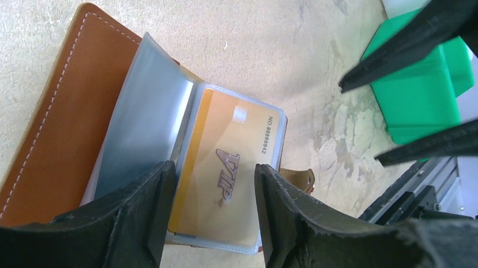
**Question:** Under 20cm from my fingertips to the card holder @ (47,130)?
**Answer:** yep

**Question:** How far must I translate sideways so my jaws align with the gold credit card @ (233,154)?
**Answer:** Measured sideways from the fingers, the position of the gold credit card @ (233,154) is 1.1cm to the right.

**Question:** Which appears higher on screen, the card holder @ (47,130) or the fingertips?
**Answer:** The card holder @ (47,130) is higher in the picture.

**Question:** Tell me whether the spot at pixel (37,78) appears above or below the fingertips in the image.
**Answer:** In the image, the spot at pixel (37,78) is above the fingertips.

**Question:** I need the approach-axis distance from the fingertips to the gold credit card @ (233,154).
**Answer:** The forward offset of the gold credit card @ (233,154) from the gripper's fingertips along the tool axis is 1.1cm.

